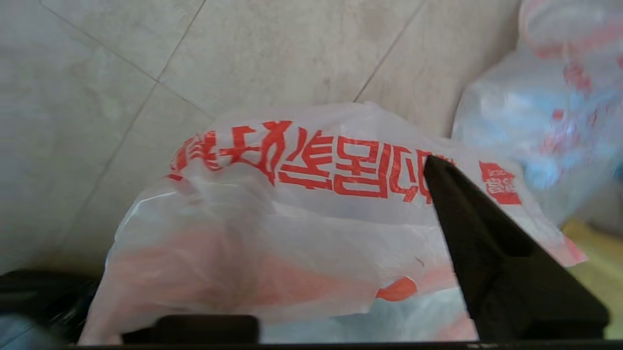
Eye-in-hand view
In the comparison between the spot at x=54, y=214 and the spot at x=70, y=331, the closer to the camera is the spot at x=70, y=331.
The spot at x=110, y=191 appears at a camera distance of 21.5in.
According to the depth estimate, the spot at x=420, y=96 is 20.8in from the camera.
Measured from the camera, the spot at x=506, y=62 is 20.4in away.
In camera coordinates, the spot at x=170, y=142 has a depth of 21.0in.
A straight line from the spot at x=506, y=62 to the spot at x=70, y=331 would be 28.5in long.
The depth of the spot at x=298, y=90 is 20.6in.
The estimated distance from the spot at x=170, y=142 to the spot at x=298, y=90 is 9.2in.
